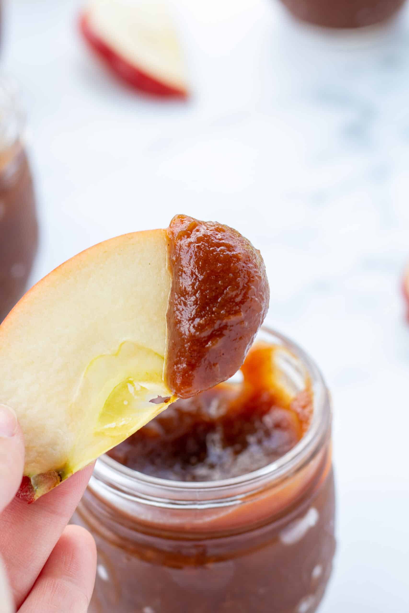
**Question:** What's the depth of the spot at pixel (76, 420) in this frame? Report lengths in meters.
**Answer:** Around 0.263 m.

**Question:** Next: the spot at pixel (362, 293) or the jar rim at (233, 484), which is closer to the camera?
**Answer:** The jar rim at (233, 484).

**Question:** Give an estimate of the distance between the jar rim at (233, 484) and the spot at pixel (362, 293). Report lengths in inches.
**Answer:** Around 6.6 in.

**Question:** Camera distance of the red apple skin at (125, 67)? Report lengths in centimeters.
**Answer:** Around 54.7 cm.

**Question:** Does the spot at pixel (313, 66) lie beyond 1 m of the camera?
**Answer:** No.

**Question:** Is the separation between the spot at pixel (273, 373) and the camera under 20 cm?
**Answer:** No.

